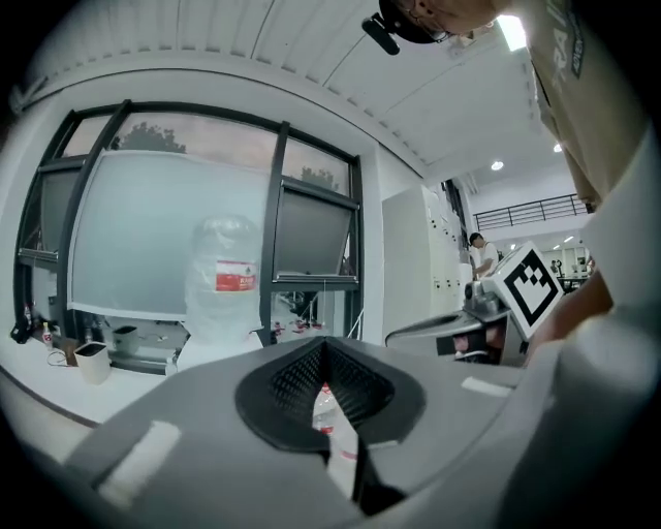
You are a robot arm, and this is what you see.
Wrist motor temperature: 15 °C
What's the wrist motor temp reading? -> The wrist motor temperature reads 15 °C.
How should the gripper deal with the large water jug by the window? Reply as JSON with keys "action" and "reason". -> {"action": "leave it in place and avoid bumping it", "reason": "it is bulky and could be heavy or tip over"}
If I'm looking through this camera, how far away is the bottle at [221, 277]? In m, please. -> roughly 0.44 meters
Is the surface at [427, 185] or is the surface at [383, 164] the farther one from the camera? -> the surface at [427, 185]
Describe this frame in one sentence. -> A fisheye view of a bright indoor workspace with a dark-framed window, a large water jug, a person leaning in at the upper right, and a black-and-white marker on a device.
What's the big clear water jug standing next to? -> It's standing next to the large dark-framed window.
